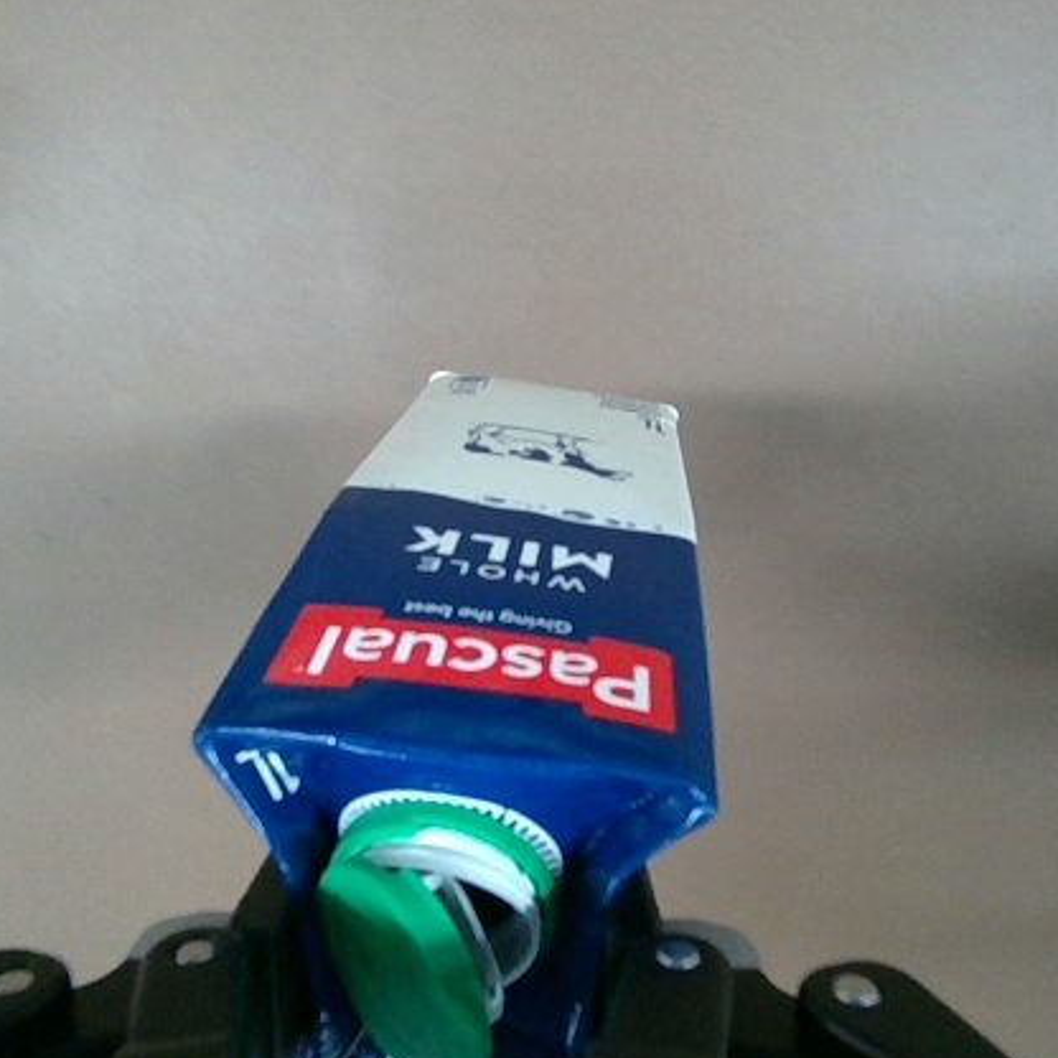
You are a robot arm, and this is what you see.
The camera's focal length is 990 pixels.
The green cap seen at 415,954 sits 122 mm from the camera.
The breadth of the green cap seen at 415,954 is about 27 mm.
